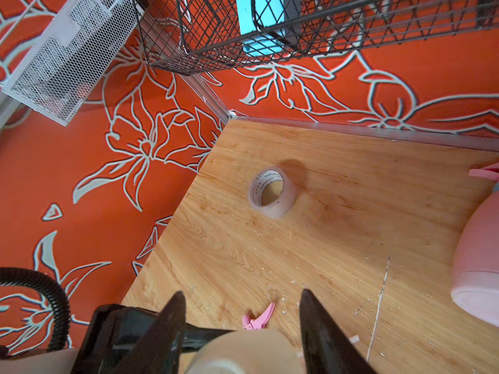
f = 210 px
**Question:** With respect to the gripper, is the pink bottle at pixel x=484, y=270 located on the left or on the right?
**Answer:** Right

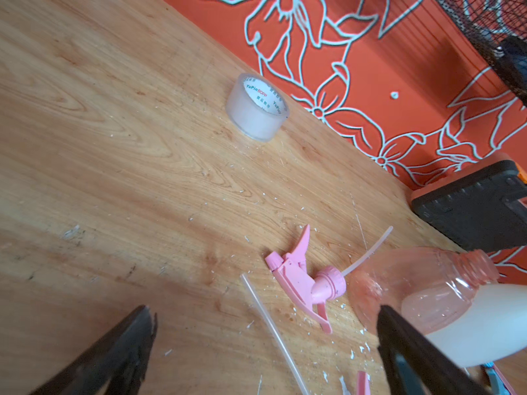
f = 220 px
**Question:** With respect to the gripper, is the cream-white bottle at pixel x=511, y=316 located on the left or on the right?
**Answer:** Right

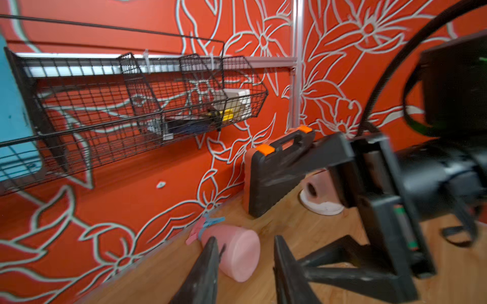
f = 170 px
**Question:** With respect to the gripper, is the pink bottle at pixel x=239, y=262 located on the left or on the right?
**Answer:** Left

